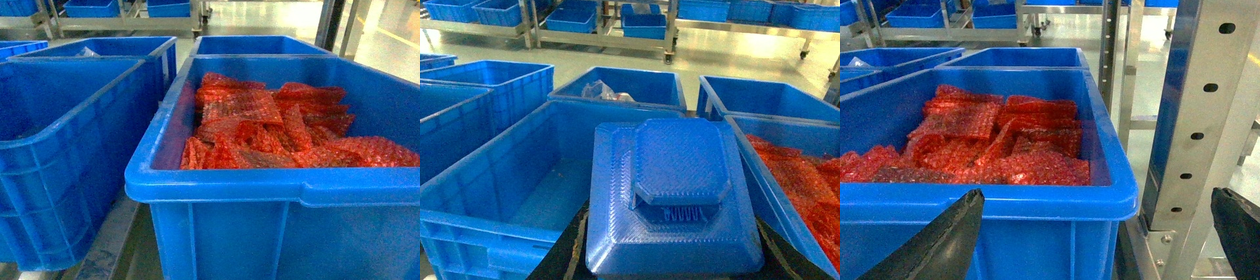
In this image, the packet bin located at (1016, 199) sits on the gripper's left.
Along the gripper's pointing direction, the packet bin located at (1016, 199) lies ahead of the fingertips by 53 mm.
